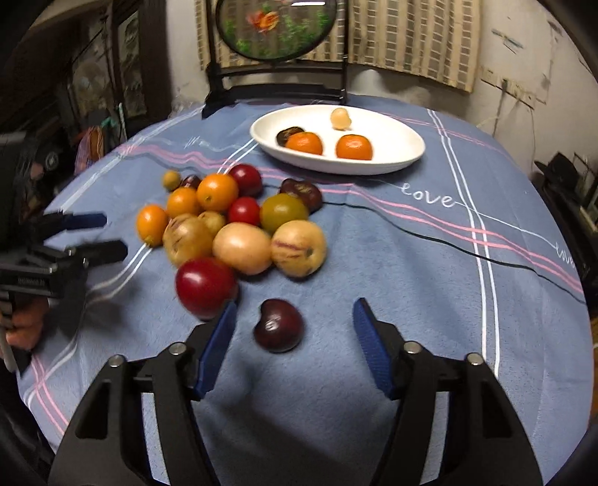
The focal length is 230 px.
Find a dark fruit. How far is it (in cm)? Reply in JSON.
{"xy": [279, 329], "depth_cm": 12.2}
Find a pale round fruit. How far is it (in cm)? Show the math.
Location: (299, 250)
Edges: (299, 220), (299, 277)
Apparent size = 277 - 220 = 57 px
Actual size ≈ 3.9 cm
Distance = focal length × actual size / apparent size = 230 × 3.9 / 57 = 15.7 cm
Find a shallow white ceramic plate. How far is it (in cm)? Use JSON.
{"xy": [397, 144], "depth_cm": 30.8}
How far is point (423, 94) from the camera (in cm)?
78.3
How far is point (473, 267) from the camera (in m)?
0.158
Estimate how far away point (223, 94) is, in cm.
50.7
